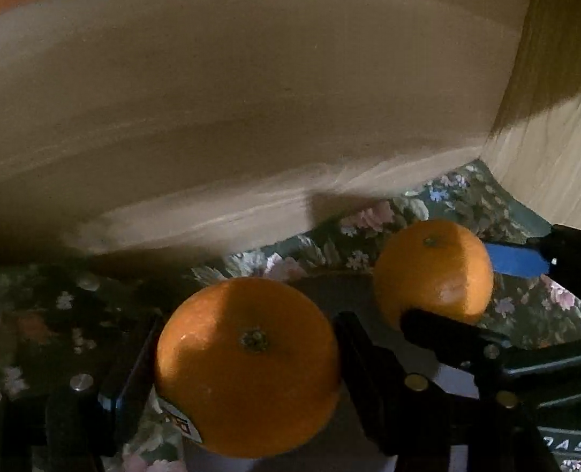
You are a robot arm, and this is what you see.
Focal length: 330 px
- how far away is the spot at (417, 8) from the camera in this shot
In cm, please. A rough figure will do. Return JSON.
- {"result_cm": 19}
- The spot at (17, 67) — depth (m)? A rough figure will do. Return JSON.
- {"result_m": 0.10}
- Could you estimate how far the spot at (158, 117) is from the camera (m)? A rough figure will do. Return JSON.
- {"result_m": 0.16}
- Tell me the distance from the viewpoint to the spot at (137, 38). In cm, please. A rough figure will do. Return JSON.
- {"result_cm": 12}
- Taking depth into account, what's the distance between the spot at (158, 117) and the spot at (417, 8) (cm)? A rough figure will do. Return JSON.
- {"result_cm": 20}
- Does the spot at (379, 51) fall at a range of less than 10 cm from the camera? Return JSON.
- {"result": false}
